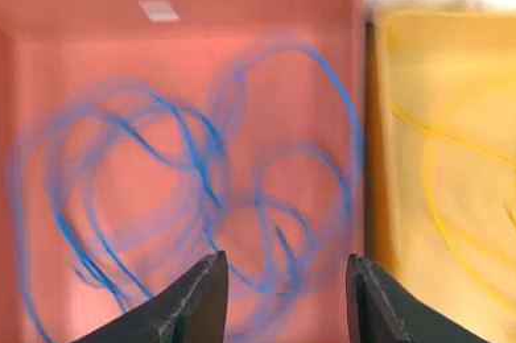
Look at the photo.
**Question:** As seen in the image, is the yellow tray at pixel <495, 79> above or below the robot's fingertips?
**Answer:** above

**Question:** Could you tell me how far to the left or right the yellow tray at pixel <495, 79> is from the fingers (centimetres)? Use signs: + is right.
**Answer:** +10.6

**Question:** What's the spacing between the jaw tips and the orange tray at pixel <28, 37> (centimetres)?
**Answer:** 21.4

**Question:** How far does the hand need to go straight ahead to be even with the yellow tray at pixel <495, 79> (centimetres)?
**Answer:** 14.4

